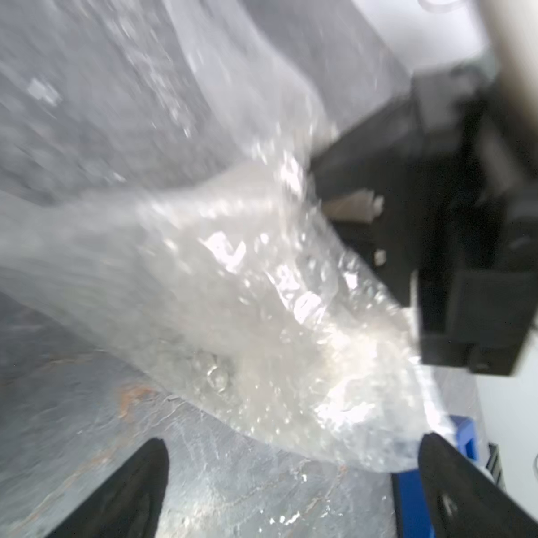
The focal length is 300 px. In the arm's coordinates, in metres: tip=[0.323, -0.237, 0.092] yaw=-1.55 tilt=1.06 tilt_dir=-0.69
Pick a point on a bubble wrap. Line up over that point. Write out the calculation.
Bubble wrap: pixel (106, 135)
Going straight down, the gripper lands at: (161, 411)
Gap right in the image ≈ -0.042 m
Gap up in the image ≈ 0.123 m
Image right, in the arm's axes = (cos(yaw), sin(yaw)) = (cos(-1.55), sin(-1.55)) = (0.021, -1.000)
Image up, in the arm's axes = (-sin(yaw), cos(yaw)) = (1.000, 0.021)
Move = gap right * image right + gap up * image up = -0.042 * (0.021, -1.000) + 0.123 * (1.000, 0.021) = (0.122, 0.045) m
Goal = tip + move = (0.323, -0.237) + (0.122, 0.045) = (0.445, -0.192) m
Length of the move = sqrt(0.122^2 + 0.045^2) = 0.130 m
Lined up already (within 0.02 m)? 0.130 >= 0.02, so no
